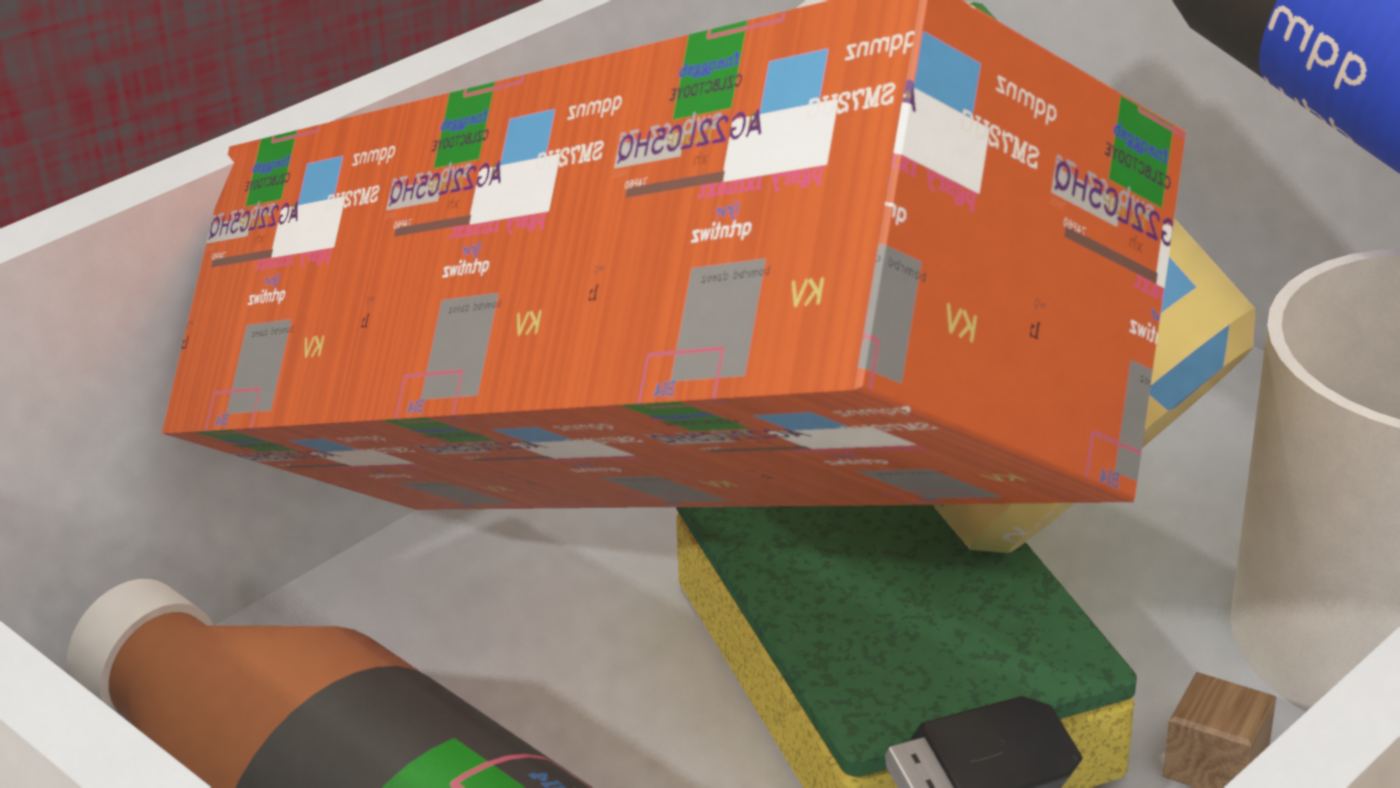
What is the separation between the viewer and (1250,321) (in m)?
0.491

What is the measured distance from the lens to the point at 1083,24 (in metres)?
0.646

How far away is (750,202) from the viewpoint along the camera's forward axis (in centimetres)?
37.2

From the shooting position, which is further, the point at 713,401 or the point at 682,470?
the point at 682,470

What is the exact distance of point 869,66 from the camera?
0.360m

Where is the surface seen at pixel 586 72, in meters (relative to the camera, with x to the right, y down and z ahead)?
(-0.021, -0.059, 0.417)

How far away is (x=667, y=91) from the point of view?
397 mm

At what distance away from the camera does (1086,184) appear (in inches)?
14.94

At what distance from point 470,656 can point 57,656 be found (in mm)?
95

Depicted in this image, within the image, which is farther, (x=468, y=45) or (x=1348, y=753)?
(x=468, y=45)

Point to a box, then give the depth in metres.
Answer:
(703, 278), 0.375 metres

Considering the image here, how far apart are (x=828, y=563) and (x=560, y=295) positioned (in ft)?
0.471

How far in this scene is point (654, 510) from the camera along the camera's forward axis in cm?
59.3

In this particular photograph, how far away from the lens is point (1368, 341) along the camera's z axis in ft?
1.776

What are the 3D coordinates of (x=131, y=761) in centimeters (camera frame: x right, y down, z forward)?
(-8.6, 5.6, 34.5)

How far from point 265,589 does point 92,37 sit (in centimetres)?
51.9

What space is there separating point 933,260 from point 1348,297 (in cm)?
21.3

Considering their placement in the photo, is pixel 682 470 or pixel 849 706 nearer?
pixel 682 470
